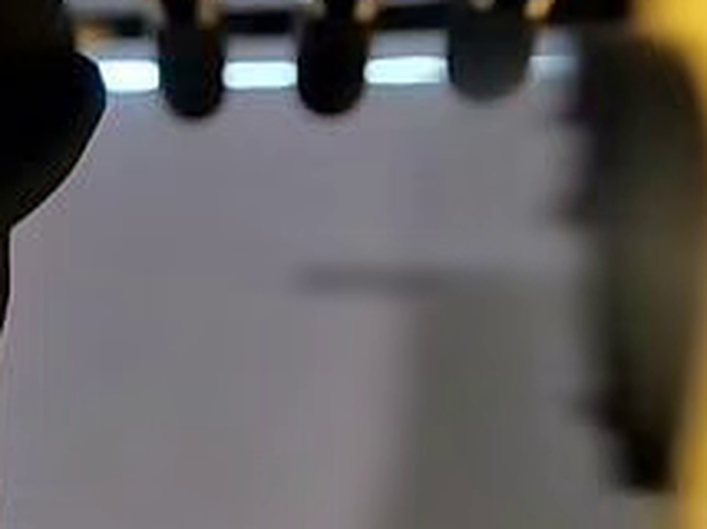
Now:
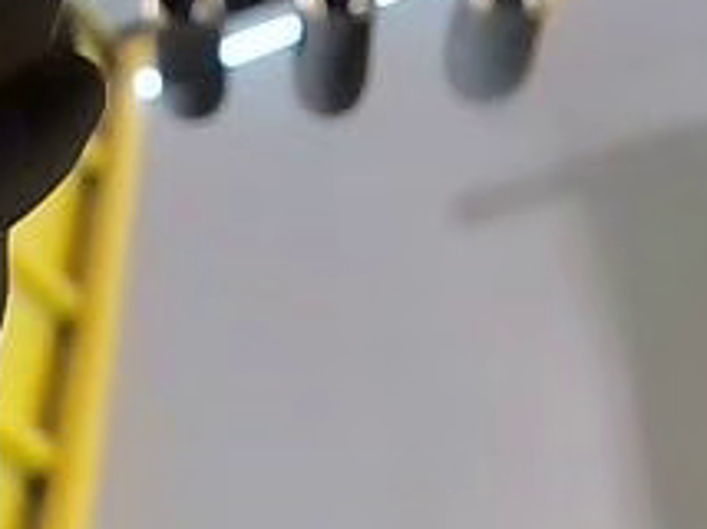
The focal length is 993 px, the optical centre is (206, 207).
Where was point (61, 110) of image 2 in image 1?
on the gripper
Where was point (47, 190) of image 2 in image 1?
on the gripper
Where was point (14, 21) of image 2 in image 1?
on the gripper
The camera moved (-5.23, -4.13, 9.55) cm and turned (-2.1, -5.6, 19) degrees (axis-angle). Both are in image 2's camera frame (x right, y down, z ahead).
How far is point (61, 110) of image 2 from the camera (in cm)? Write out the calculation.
In image 1: it moves with the camera, so can't triangulate
Depth ≈ 7.4 cm
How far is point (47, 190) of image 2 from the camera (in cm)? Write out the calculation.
In image 1: it moves with the camera, so can't triangulate
Depth ≈ 7.3 cm
